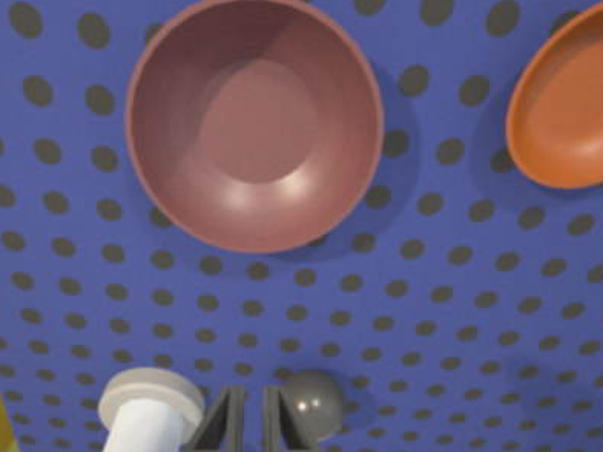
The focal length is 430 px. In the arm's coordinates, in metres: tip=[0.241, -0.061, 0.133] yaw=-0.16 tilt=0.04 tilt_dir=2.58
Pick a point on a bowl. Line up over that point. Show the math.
Bowl: at (253, 121)
Where the gripper would land: (268, 144)
Gap right in the image ≈ -0.008 m
Gap up in the image ≈ 0.013 m
Image right, in the arm's axes = (cos(yaw), sin(yaw)) = (cos(-0.16), sin(-0.16)) = (0.987, -0.159)
Image up, in the arm's axes = (-sin(yaw), cos(yaw)) = (0.159, 0.987)
Move = gap right × image right + gap up × image up = -0.008 × (0.987, -0.159) + 0.013 × (0.159, 0.987) = (-0.006, 0.014) m
Target = tip + move = (0.241, -0.061) + (-0.006, 0.014) = (0.235, -0.047) m
Distance to move = √((-0.006)² + 0.014²) = 0.015 m
Already lined up (within 0.02 m)? 0.015 < 0.02, so yes
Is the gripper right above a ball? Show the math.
Ball: at (318, 400)
Where the gripper would land: (268, 144)
Gap right in the image ≈ 0.042 m
Gap up in the image ≈ -0.175 m
Image right, in the arm's axes = (cos(yaw), sin(yaw)) = (cos(-0.16), sin(-0.16)) = (0.987, -0.159)
Image up, in the arm's axes = (-sin(yaw), cos(yaw)) = (0.159, 0.987)
Move = gap right × image right + gap up × image up = 0.042 × (0.987, -0.159) + (-0.175) × (0.159, 0.987) = (0.014, -0.179) m
Target = tip + move = (0.241, -0.061) + (0.014, -0.179) = (0.255, -0.240) m
Distance to move = √(0.014² + (-0.179)²) = 0.180 m
Lined up (within 0.02 m)? 0.180 ≥ 0.02, so no
